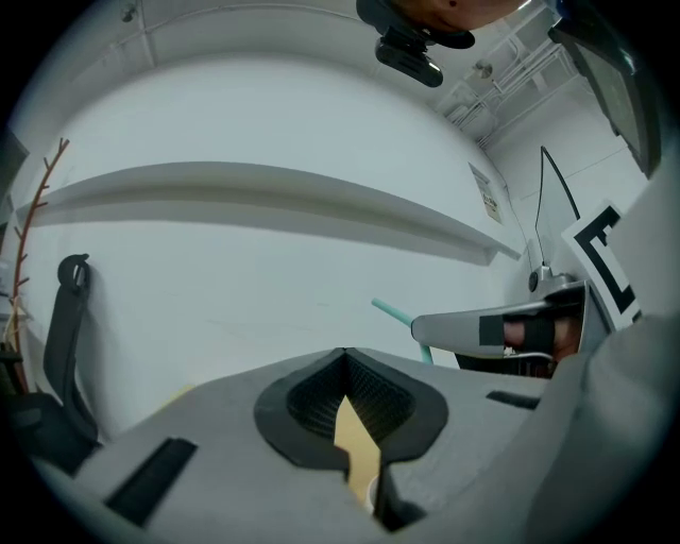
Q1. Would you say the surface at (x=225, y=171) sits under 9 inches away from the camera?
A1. No

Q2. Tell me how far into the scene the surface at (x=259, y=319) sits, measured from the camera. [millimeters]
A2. Estimated at 500 millimeters.

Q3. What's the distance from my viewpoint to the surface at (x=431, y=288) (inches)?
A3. 31.2 inches.

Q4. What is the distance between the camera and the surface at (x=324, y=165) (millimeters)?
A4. Estimated at 511 millimeters.

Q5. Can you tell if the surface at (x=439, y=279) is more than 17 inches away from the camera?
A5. Yes

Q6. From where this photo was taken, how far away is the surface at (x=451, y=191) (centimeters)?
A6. About 78.5 centimeters.

